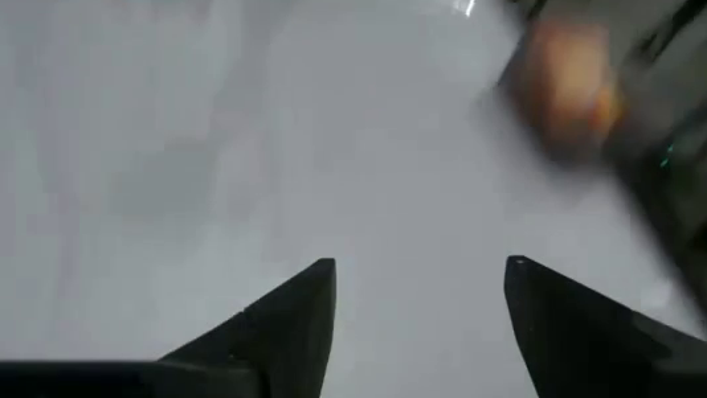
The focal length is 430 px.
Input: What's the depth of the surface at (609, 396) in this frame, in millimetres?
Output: 63 millimetres
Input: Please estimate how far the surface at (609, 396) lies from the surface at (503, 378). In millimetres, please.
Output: 307 millimetres
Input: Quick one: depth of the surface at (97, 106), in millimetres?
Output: 329 millimetres
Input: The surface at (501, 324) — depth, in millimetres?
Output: 362 millimetres
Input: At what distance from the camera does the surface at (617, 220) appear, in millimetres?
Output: 504 millimetres
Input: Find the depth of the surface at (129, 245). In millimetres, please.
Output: 286 millimetres
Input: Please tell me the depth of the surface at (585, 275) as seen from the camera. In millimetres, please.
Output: 433 millimetres
